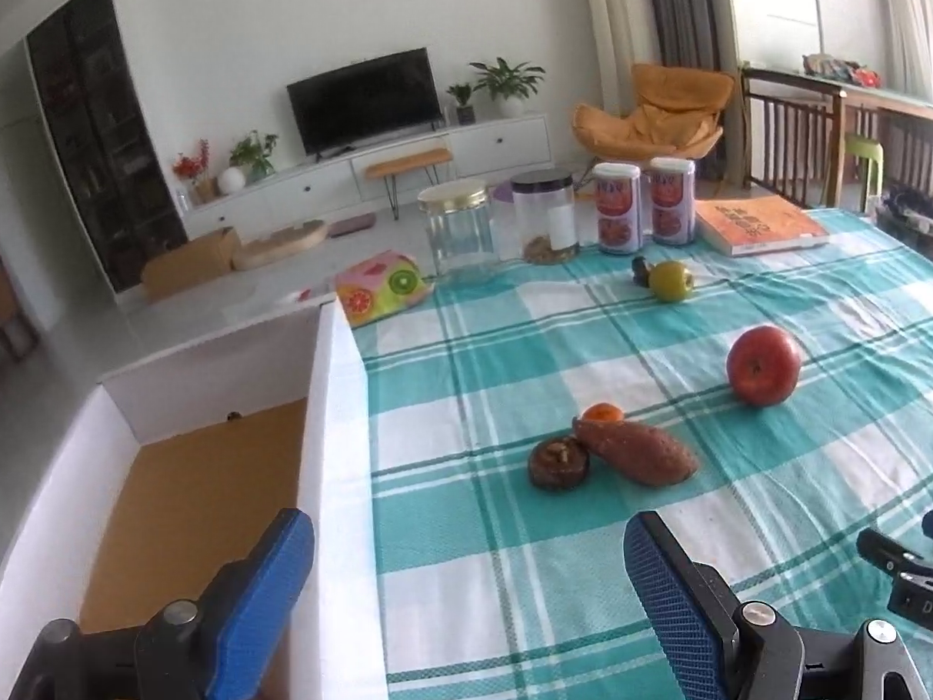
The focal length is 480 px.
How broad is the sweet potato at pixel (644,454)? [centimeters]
3.8 cm.

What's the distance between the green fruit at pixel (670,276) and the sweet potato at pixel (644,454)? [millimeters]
260 mm.

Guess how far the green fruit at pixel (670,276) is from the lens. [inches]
18.9 in.

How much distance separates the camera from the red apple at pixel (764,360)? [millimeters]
325 mm.

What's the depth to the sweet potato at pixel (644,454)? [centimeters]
31.0 cm.

